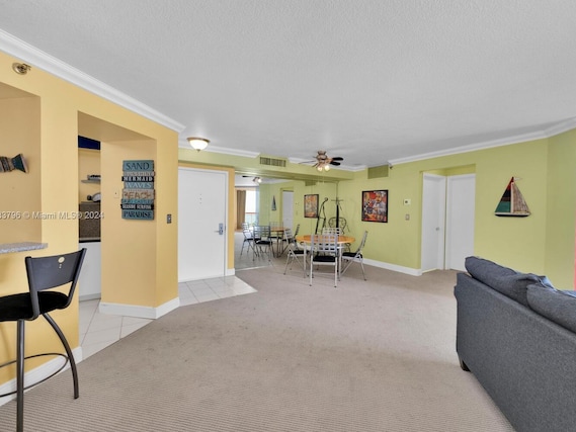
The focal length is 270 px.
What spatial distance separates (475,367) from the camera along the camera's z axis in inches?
76.3

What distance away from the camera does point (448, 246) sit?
224 inches

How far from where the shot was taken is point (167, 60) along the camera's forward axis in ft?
6.46

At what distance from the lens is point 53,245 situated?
2081 millimetres

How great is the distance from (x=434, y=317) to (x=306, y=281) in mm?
2149

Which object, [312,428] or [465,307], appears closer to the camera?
[312,428]

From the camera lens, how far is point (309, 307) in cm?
358

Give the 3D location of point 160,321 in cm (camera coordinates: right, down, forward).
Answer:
(-144, 119, 313)

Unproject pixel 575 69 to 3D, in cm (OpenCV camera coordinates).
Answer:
(210, -107, 188)

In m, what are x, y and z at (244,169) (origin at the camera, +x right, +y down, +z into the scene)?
(-0.80, -0.88, 5.11)

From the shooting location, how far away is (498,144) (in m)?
3.80

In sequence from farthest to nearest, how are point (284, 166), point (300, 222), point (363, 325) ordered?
point (300, 222) → point (284, 166) → point (363, 325)

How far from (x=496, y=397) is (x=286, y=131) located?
329 centimetres

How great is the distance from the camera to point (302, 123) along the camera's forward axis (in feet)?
10.8

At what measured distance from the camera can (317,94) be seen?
96.8 inches

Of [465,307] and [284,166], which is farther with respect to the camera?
[284,166]

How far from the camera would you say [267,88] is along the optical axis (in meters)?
2.37

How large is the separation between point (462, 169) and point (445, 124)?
8.70 feet

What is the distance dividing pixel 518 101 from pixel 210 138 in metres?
3.70

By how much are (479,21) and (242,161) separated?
3905 millimetres

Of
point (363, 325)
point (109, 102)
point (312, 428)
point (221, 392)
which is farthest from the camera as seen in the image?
point (363, 325)

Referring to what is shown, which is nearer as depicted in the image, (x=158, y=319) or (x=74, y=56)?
(x=74, y=56)

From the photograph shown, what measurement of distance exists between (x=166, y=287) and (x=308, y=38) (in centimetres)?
306
